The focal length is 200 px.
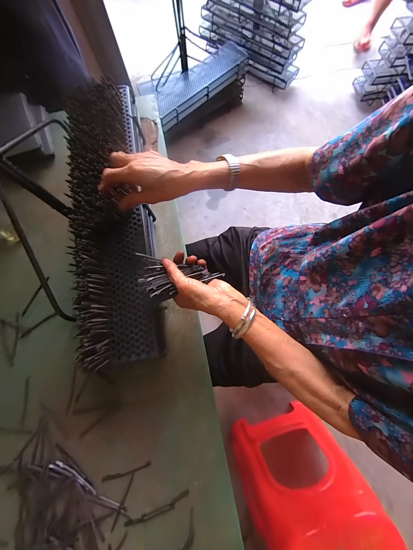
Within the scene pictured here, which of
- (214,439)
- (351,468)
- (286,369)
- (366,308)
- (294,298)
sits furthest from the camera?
(351,468)

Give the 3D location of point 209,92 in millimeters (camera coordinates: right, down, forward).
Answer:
(20, -1047, 1159)

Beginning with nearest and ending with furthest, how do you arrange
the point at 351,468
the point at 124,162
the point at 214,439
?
the point at 124,162
the point at 214,439
the point at 351,468

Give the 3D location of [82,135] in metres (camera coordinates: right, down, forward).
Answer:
(-0.252, -0.283, 0.411)

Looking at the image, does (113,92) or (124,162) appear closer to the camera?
(124,162)

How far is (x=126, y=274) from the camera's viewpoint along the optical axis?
38.9 cm

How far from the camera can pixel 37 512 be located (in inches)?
14.64

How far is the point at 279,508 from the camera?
1.825ft

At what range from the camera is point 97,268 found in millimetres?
381

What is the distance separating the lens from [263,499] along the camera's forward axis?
596 millimetres

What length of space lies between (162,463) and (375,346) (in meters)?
0.43

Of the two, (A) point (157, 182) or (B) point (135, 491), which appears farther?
(B) point (135, 491)

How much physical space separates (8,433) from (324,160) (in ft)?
2.49

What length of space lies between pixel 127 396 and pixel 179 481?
0.604 feet

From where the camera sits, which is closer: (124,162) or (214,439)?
(124,162)

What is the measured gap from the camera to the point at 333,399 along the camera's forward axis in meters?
0.28

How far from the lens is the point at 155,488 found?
379mm

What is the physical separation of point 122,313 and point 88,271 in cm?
10.0

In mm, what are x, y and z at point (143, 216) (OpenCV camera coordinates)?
(-127, -118, 407)

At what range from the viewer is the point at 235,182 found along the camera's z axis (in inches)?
13.84

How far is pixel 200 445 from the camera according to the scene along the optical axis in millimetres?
406

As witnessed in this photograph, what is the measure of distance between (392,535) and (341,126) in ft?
6.17

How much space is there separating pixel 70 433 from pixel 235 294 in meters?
0.44
